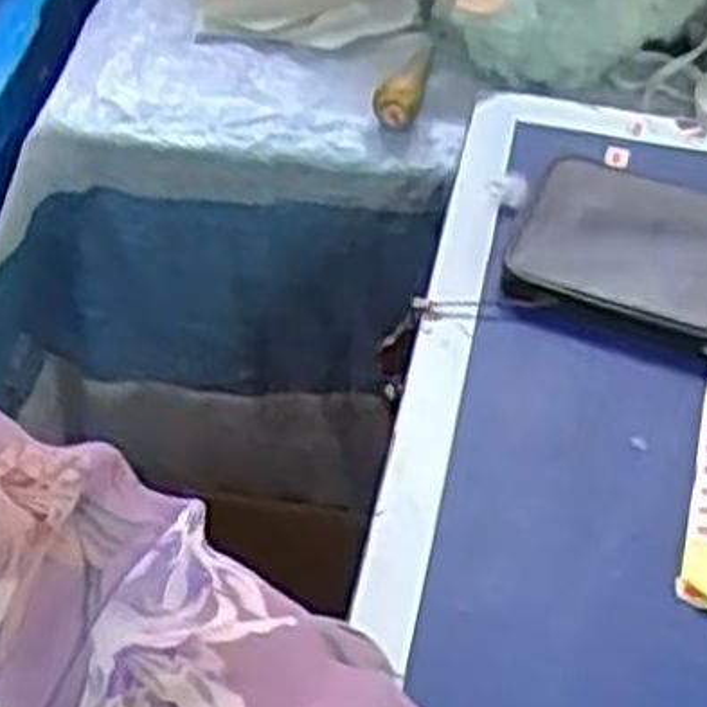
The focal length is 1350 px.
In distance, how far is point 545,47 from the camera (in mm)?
609

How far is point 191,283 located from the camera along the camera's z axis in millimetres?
647

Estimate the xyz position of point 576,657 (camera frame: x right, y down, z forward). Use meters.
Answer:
(0.065, 0.088, 0.396)

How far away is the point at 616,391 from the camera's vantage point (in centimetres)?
46.8

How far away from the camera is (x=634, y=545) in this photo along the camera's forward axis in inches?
16.89

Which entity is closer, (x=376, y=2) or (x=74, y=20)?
(x=376, y=2)

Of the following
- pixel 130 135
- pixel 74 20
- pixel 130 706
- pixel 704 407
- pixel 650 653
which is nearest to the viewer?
pixel 130 706

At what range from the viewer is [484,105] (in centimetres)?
57.0

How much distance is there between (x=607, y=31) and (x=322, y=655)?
386 mm

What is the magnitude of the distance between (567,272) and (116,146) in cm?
20.7

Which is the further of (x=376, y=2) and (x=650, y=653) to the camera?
(x=376, y=2)

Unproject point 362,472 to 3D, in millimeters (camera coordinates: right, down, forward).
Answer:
(5, 61, 706)

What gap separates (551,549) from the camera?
42.2 cm

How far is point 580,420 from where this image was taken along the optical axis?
0.458 metres

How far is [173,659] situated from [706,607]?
17.5 cm

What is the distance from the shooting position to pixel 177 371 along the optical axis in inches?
27.01

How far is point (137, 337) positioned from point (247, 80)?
14.5 cm

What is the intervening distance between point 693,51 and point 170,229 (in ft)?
0.861

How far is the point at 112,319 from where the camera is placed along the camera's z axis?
0.673m

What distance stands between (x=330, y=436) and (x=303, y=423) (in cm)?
1.6

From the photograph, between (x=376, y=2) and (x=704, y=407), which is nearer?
(x=704, y=407)

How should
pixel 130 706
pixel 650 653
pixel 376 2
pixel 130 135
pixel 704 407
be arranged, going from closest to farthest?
pixel 130 706, pixel 650 653, pixel 704 407, pixel 130 135, pixel 376 2

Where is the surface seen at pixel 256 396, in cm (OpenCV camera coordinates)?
(-4.9, 2.2, 68.7)
